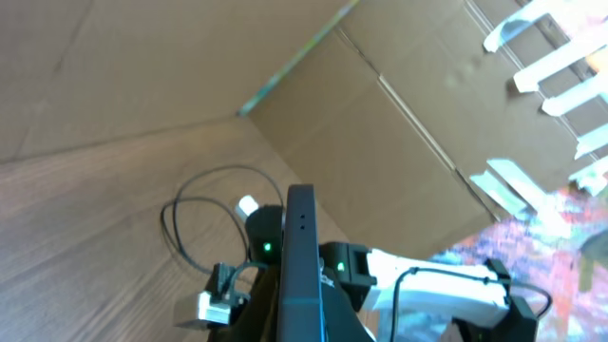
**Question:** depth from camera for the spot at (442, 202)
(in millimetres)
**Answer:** About 1001 millimetres from the camera.

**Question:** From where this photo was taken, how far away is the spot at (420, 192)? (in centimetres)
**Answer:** Its depth is about 101.6 centimetres.

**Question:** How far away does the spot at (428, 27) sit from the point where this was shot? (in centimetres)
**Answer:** Somewhere near 89.7 centimetres.

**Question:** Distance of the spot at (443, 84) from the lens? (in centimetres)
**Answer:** 92.1 centimetres from the camera.

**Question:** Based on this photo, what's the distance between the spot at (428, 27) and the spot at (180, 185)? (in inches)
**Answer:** Looks like 32.0 inches.

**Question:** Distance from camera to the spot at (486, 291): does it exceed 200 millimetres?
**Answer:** yes

